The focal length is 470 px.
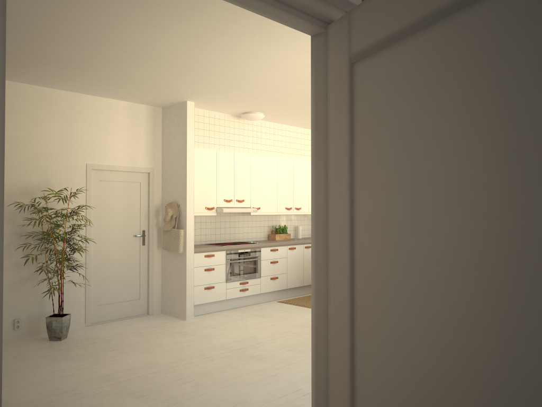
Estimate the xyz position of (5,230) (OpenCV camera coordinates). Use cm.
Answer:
(-296, 34, 522)

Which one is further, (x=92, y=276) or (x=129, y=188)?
(x=129, y=188)

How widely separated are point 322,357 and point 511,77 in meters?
0.89

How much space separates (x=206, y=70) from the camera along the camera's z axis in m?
4.88

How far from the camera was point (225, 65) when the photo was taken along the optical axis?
472 cm

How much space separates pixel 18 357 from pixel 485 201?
197 inches

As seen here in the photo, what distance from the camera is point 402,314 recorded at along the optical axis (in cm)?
102

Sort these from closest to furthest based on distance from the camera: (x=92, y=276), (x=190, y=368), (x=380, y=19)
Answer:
(x=380, y=19) → (x=190, y=368) → (x=92, y=276)

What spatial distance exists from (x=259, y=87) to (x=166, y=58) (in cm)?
137

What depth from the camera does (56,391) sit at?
12.4ft

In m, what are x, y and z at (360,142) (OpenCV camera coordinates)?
(0.22, -0.14, 1.17)

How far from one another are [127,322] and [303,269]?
306 centimetres

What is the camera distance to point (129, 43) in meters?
4.08

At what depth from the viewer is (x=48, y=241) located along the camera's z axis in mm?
5158

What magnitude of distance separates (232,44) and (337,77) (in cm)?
308

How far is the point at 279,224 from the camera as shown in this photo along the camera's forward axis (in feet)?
27.4

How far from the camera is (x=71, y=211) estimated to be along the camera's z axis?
17.2ft

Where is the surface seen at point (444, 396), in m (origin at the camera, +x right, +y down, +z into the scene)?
(0.33, 0.38, 0.90)

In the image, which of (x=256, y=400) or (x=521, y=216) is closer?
(x=521, y=216)

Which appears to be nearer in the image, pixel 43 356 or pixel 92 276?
pixel 43 356

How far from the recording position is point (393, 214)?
1049 millimetres

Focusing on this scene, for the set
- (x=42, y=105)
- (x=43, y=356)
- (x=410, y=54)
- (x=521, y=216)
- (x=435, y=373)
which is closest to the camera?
(x=521, y=216)

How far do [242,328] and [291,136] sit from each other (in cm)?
361
